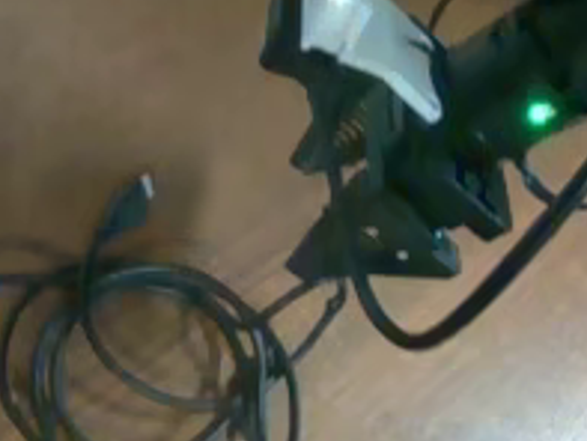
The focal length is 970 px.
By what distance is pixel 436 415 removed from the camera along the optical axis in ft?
1.847

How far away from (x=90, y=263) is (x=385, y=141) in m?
0.197

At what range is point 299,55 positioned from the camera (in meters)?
0.409

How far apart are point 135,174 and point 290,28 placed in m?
0.203

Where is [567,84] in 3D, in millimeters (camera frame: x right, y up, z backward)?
(107, 54, -400)

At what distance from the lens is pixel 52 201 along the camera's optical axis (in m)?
0.555

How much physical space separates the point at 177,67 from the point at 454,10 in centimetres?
23.7

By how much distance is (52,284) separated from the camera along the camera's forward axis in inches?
20.71

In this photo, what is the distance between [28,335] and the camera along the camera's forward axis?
1.666 ft

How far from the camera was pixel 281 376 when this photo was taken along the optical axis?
541 mm

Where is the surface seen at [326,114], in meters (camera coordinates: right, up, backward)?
(0.013, 0.047, -0.432)

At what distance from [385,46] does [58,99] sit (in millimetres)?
252

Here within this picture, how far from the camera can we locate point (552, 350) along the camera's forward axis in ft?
2.012

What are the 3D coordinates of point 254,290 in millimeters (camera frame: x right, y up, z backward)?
(-25, -40, -567)

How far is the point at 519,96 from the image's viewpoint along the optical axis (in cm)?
41.1

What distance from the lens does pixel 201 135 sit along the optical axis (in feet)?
2.017
